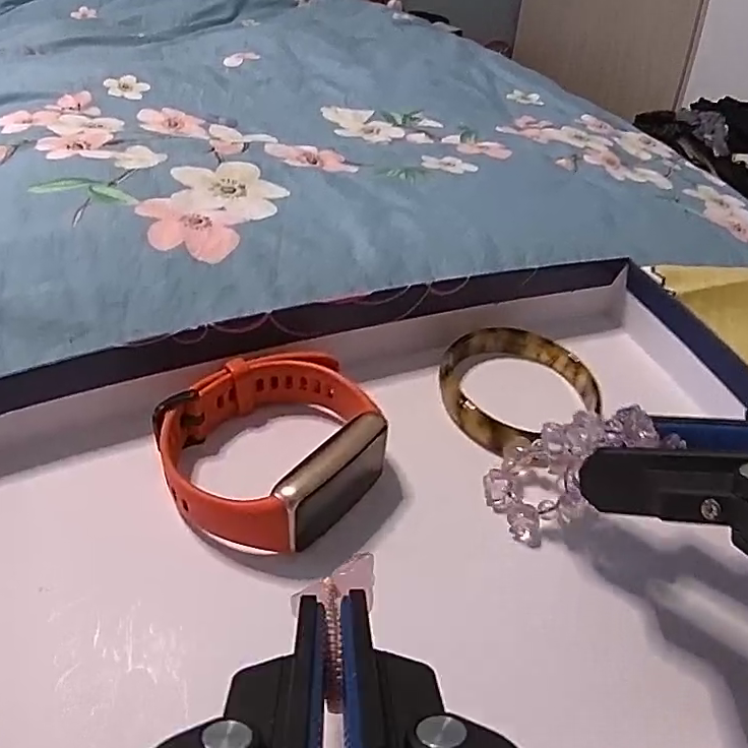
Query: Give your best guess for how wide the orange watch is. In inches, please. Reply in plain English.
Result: The span of the orange watch from edge to edge is 2.6 inches.
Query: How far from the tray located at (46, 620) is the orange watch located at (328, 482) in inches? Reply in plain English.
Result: The 3D distance between the orange watch located at (328, 482) and the tray located at (46, 620) comes to 3.3 inches.
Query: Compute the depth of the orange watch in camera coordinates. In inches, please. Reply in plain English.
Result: The orange watch sits 6.4 inches from the camera.
